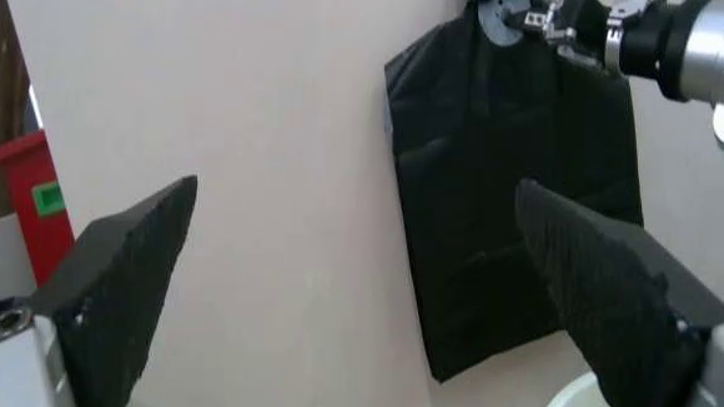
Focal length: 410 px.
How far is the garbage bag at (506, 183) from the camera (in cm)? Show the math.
Actual size: about 31.4 cm
Edges: (401, 199), (635, 164)
Apparent size = sqrt((635 - 401)^2 + (199 - 164)^2) = 237 px
Depth = focal length * actual size / apparent size = 410 * 31.4 / 237 = 54.3 cm
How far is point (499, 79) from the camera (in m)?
0.504
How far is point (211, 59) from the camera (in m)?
0.523
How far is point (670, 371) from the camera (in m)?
0.074
